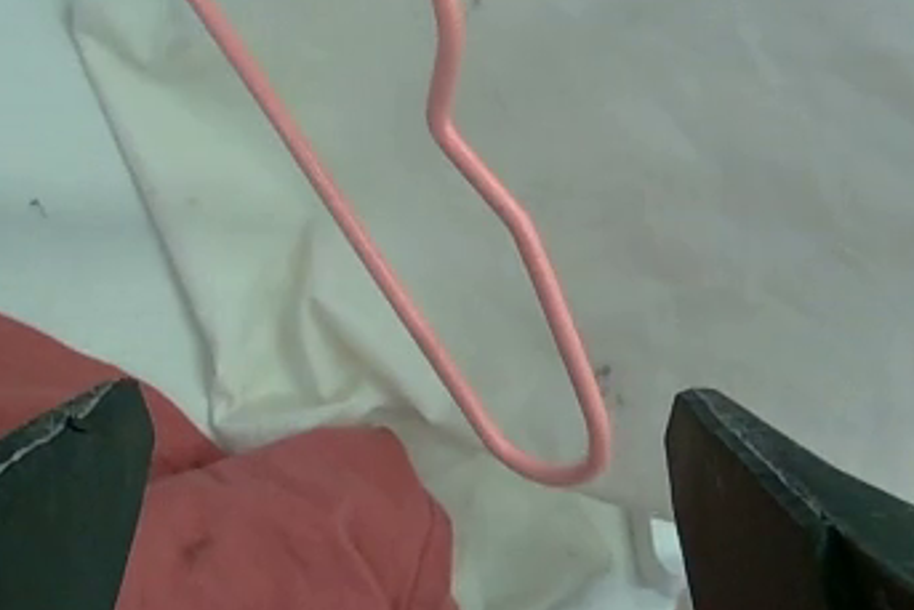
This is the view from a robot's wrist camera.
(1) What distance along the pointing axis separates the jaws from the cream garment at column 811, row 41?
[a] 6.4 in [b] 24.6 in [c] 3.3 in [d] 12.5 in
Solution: a
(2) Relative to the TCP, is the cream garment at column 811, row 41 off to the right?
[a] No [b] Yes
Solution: b
